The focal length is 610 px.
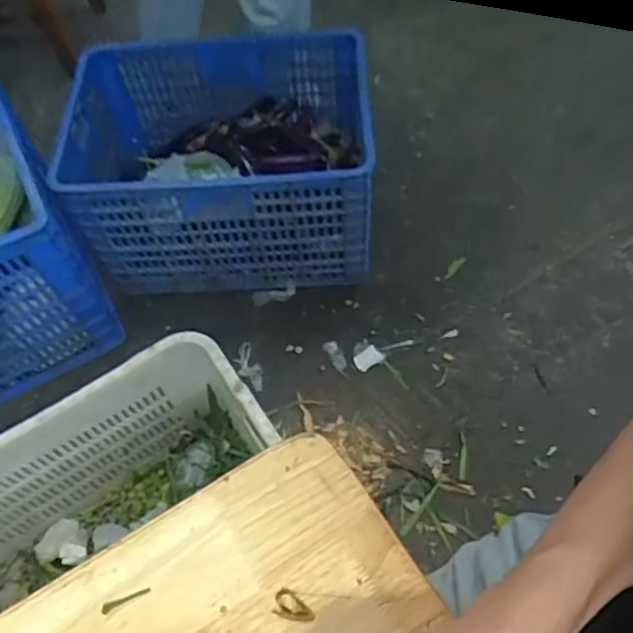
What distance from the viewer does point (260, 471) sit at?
0.409 m

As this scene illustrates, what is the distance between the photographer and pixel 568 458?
113.8 centimetres

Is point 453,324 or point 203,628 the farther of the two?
point 453,324

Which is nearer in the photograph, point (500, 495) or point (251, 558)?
point (251, 558)

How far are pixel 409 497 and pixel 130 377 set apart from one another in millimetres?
545

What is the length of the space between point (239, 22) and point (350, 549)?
1.367 metres

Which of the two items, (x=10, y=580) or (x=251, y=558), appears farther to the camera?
(x=10, y=580)

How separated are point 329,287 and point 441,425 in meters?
0.405

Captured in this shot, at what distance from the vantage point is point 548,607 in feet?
1.029

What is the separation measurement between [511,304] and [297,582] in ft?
3.591

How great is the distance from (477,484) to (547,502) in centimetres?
12.2

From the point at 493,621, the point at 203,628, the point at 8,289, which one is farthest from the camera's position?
the point at 8,289

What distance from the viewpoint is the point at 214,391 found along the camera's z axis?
3.648 ft

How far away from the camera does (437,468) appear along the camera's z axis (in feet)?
3.765

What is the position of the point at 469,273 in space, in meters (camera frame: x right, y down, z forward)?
(0.345, -0.096, 1.370)

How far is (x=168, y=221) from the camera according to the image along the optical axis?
120.2 cm

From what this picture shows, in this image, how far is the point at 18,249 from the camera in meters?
1.024

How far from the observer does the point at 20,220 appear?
1.184 meters

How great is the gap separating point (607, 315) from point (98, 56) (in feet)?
4.073

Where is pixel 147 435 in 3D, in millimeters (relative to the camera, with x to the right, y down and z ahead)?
(-312, 219, 1120)

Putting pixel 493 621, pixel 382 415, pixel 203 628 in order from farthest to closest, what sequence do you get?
pixel 382 415 → pixel 203 628 → pixel 493 621

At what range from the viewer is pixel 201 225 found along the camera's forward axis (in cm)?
121.0

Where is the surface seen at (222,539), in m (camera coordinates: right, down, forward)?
(-0.060, 0.142, 0.388)
